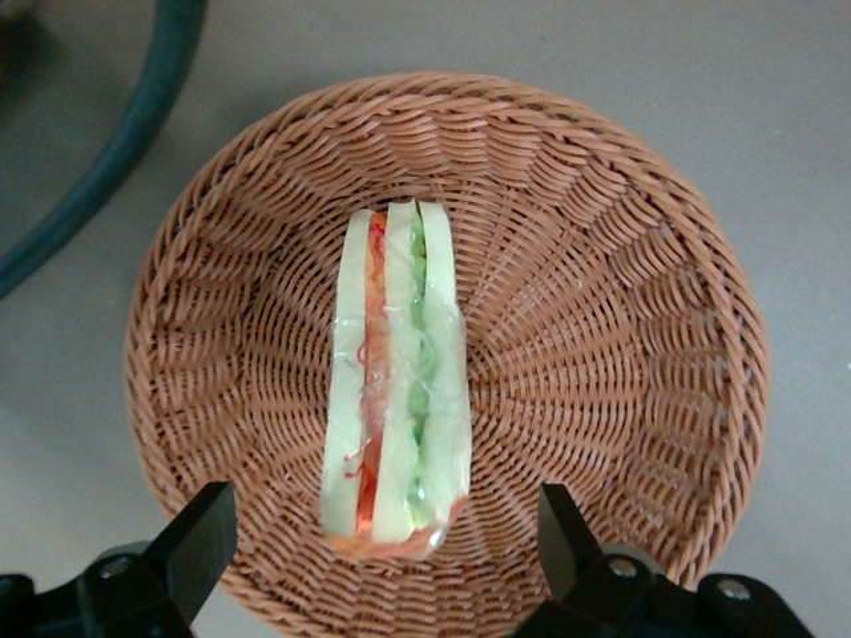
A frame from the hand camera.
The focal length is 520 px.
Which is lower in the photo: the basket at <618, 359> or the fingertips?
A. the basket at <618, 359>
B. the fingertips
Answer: B. the fingertips
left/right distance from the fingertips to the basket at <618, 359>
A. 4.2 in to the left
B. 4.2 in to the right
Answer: B. 4.2 in to the right
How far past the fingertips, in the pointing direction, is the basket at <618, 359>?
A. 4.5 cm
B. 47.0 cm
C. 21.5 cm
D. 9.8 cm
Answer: D. 9.8 cm
